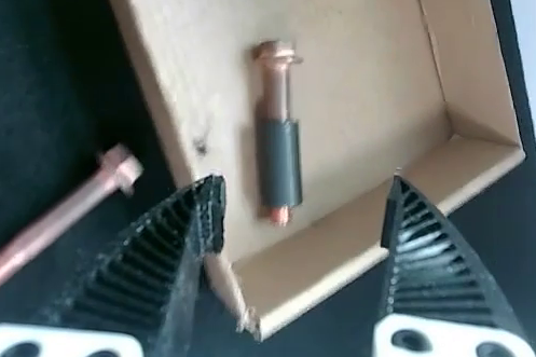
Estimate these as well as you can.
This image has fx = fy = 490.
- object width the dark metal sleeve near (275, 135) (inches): 0.8
